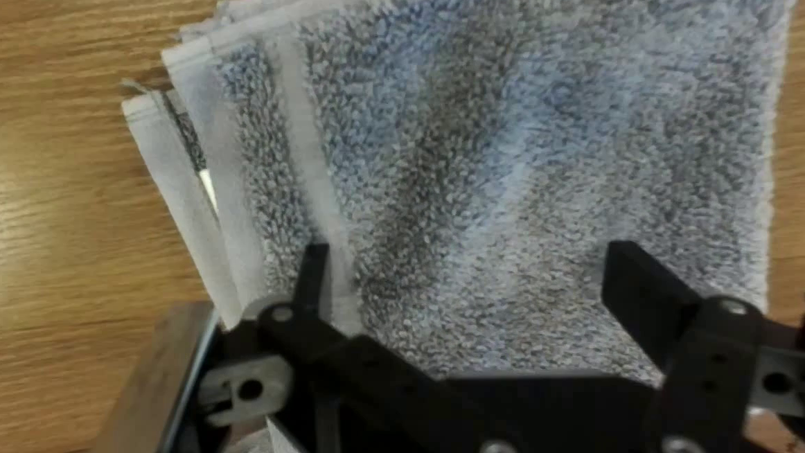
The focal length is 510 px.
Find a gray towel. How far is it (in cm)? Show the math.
Location: (493, 119)
Edges: (210, 167), (769, 167)
Size in the image = 769 - 210 = 559 px
Physical size ≈ 19.4 cm
Depth = focal length × physical size / size in the image = 510 × 19.4 / 559 = 17.7 cm
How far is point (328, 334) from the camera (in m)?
0.105
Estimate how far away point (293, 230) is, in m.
0.178
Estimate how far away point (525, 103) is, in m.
0.170
